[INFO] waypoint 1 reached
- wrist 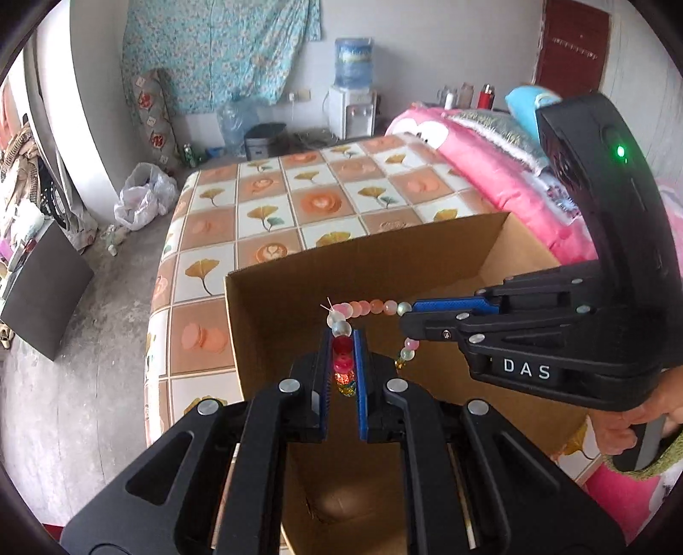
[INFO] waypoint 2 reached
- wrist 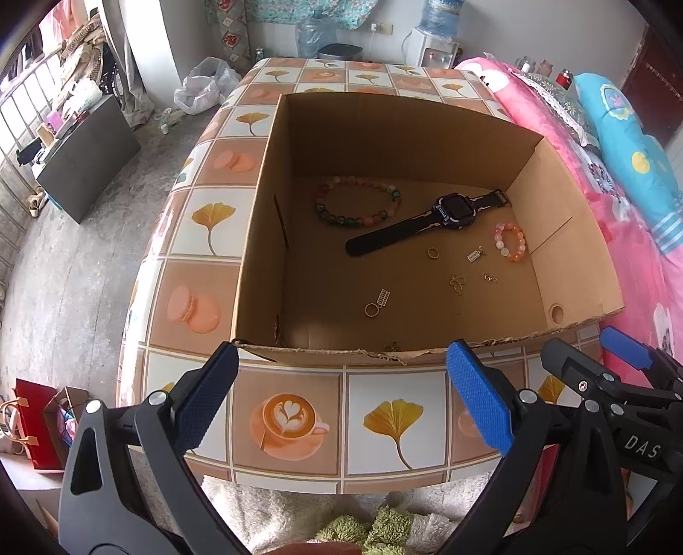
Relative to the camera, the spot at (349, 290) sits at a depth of 242 millimetres.
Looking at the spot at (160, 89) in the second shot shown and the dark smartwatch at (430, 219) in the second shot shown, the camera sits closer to the dark smartwatch at (430, 219) in the second shot shown.
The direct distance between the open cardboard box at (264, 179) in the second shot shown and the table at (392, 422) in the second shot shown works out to 213 millimetres.
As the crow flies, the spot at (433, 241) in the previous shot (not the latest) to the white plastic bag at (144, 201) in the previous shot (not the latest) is 1419 millimetres.
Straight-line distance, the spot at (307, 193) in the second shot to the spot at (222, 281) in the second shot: 135 millimetres.
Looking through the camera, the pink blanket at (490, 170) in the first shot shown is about 450 millimetres away.
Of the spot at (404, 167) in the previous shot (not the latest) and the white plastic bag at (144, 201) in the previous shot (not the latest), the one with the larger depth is the white plastic bag at (144, 201) in the previous shot (not the latest).
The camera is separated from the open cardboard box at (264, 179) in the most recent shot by 154 millimetres.
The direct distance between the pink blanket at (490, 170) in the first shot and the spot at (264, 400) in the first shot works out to 559 millimetres.
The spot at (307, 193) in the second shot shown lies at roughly 286 millimetres from the camera.
